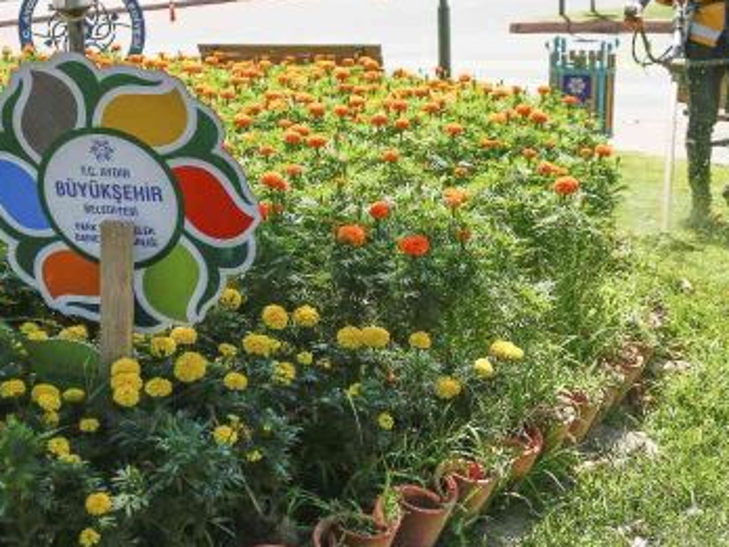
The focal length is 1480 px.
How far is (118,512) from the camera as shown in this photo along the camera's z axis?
11.0ft

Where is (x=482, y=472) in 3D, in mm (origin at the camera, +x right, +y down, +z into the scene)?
(322, 541, 4061)

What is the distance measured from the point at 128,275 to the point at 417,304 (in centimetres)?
103

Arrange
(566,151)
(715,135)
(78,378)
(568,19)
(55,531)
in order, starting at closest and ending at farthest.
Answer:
(55,531)
(78,378)
(566,151)
(715,135)
(568,19)

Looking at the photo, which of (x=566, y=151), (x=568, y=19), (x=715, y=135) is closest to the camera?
(x=566, y=151)

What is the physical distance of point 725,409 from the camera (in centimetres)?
502

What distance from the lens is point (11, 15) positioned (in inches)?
1078

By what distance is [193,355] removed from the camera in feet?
12.4

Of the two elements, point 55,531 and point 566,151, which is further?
point 566,151

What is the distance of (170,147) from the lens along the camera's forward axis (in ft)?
12.4

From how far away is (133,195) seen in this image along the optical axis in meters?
3.81

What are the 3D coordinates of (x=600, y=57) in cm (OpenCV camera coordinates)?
(156, -143, 979)

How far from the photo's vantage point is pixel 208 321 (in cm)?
429

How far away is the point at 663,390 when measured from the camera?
5.25 metres

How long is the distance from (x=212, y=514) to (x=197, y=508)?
4 cm

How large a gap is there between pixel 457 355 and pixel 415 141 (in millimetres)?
1778

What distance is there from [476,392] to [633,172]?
539 centimetres

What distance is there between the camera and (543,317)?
4.96 m

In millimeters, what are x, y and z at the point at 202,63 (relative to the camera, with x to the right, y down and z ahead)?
(-1021, -1317, 9262)

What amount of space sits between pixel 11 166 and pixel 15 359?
51cm

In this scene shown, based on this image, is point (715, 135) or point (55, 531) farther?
point (715, 135)

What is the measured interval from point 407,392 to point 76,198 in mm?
1047
